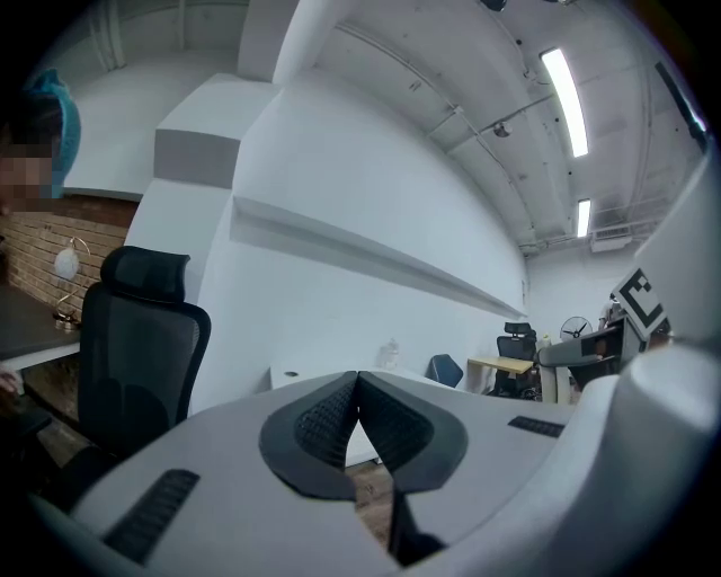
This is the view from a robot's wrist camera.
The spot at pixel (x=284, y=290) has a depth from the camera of 30.4 inches.
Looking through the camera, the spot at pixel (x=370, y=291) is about 39.5 inches away.
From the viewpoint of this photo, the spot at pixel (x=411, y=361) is 44.6 inches away.
